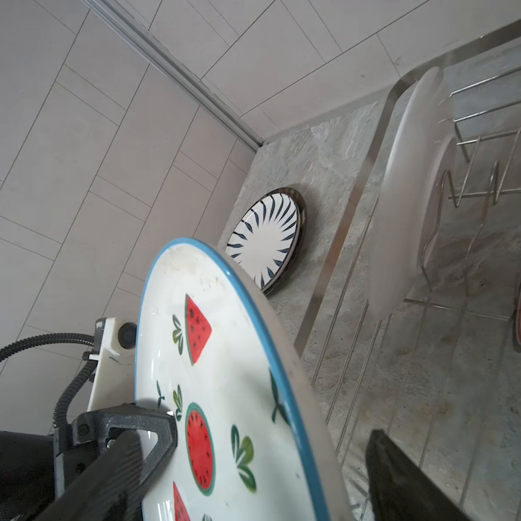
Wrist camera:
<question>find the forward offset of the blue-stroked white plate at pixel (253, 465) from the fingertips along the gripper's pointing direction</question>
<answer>0.6 centimeters</answer>
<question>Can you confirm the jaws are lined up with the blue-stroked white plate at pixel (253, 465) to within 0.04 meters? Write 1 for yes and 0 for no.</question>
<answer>1</answer>
